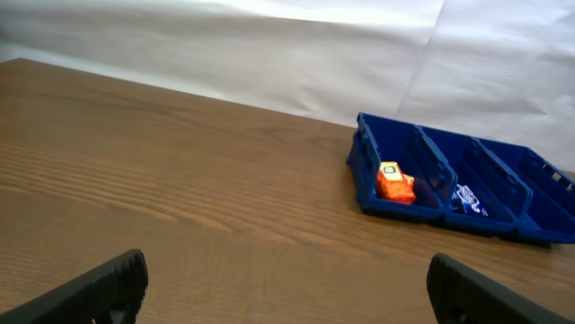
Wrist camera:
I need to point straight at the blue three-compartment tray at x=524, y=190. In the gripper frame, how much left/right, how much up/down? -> 28.9 cm right, 11.8 cm down.
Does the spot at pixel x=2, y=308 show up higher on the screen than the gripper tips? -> No.
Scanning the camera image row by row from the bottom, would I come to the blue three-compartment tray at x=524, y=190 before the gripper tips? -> No.
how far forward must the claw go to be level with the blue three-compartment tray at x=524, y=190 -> 25.7 cm.
